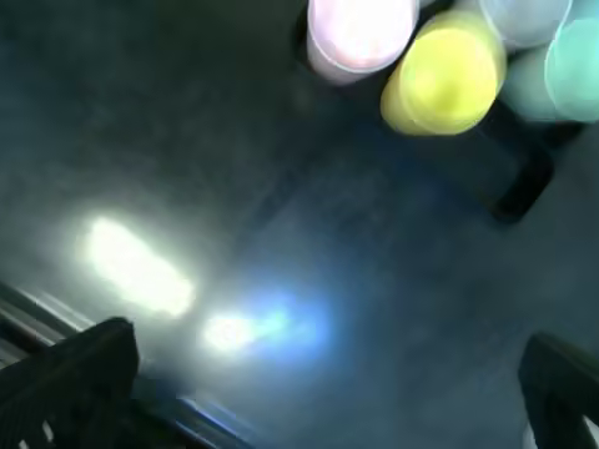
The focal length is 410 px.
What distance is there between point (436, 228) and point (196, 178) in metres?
0.235

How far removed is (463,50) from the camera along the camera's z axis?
287mm

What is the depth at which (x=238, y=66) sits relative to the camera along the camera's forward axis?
36.0cm

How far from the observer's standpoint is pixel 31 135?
1.124 feet

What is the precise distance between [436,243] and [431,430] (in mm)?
196

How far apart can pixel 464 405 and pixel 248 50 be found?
413 mm

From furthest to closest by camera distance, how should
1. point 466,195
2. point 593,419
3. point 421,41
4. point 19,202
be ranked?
point 466,195 > point 19,202 > point 421,41 > point 593,419

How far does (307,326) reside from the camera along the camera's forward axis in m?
0.388

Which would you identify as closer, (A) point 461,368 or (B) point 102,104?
(B) point 102,104

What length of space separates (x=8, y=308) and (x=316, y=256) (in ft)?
0.898

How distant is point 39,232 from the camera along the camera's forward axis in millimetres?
350

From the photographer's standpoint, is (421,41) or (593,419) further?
(421,41)

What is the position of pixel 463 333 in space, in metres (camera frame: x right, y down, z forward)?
(0.169, 0.112, 0.411)

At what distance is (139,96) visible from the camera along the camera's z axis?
13.82 inches

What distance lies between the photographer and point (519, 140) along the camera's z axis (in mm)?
399

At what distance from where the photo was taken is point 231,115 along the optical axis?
0.363 meters

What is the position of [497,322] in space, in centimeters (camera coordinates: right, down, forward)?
(20.6, 10.2, 41.4)

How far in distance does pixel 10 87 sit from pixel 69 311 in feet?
0.638

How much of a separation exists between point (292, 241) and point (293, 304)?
0.061m

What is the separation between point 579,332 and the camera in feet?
1.402

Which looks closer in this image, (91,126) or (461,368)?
(91,126)

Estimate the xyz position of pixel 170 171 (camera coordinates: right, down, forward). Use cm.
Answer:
(-11.4, -4.7, 36.0)

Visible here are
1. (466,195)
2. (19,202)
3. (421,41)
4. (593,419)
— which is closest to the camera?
(593,419)
